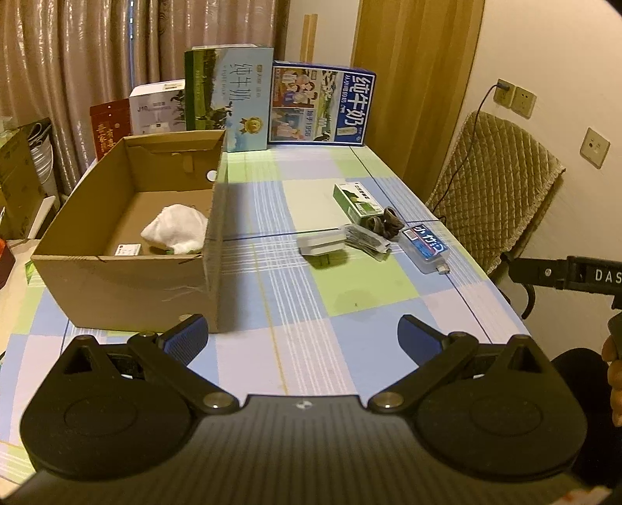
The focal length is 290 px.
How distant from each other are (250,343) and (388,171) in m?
0.57

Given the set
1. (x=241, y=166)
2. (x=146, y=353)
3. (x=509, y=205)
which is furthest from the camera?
(x=509, y=205)

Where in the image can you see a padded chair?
[494, 194]

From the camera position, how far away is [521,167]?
0.69 m

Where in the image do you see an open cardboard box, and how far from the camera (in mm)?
(128, 268), 239 mm

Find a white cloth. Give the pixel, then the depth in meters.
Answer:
(177, 229), 0.403 meters

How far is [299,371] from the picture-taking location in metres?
0.31

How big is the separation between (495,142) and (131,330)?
1.07m

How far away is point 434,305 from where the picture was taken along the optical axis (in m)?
0.40

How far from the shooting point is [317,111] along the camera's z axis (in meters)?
0.72

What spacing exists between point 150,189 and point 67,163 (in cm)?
131.7

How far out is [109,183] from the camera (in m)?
0.41

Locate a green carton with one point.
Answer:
(356, 200)

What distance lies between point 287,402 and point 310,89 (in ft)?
2.48

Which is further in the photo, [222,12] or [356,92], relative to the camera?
[222,12]

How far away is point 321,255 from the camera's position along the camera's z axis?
1.506ft

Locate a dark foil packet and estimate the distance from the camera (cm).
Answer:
(367, 238), 46.5 cm

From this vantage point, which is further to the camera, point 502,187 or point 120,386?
point 502,187

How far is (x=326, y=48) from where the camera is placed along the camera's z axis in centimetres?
86.1

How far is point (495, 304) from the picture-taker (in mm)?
402

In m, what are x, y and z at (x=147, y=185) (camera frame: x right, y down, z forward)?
(-0.321, -0.124, 0.529)

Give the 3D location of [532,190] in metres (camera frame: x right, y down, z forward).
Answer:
(0.677, -0.164, 0.651)

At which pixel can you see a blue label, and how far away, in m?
[426,246], 0.445 m
